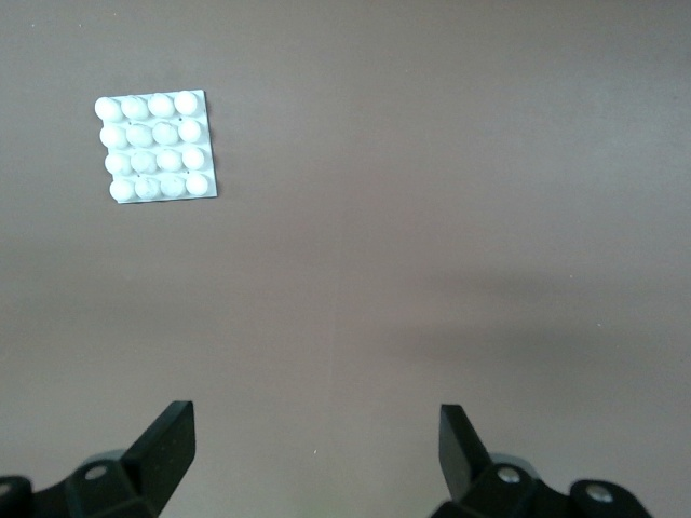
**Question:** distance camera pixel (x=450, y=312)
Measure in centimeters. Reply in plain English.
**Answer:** I'd say 55.2 cm.

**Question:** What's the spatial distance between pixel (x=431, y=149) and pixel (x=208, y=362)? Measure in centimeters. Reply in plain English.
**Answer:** 40.8 cm or so.

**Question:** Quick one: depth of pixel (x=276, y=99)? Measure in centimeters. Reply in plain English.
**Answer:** That's 50.2 cm.

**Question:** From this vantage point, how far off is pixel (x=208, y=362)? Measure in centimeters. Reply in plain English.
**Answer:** 57.6 cm.

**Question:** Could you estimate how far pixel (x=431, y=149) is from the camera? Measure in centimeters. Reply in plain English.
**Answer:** Maybe 50.8 cm.

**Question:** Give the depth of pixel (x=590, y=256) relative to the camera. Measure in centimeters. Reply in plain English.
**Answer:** It's 53.1 cm away.

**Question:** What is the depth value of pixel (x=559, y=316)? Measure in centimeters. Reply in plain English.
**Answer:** Depth: 54.9 cm.

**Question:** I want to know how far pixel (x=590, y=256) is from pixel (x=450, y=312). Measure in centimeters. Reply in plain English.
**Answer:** Around 19.0 cm.

